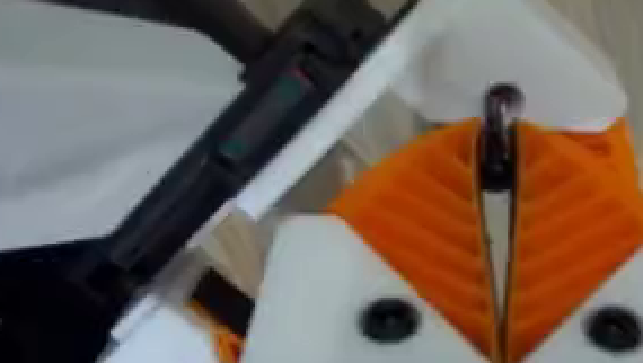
### Which sits in front relative to the camera, the holder seen at x=506, y=59 or the spot at x=456, y=199?
spot at x=456, y=199

### i need the depth for the spot at x=82, y=271
Measure in cm. Roughly is fine. Digits only.
23

### The spot at x=177, y=71 is how far from the holder seen at x=506, y=59 (cm)? Roughly is fine. Digits only.
8

### Calculate the distance from the spot at x=553, y=82 to the spot at x=456, y=199. Measure in cm. Roughly is fine. Digits only.
6

### please estimate depth for the spot at x=32, y=118
Measure in cm. Roughly is fine. Digits only.
17

### What's the distance between the spot at x=91, y=206 and the spot at x=32, y=118 (cm)? Roughly is fine. Digits only.
4

### Tell me the distance from the viewpoint to the spot at x=91, y=206. Measure in cm. Roughly is fine. Digits only.
21

### How far away does the spot at x=195, y=25 sit from the point where this was shot (cm)? Roughly is fine. Digits only.
21

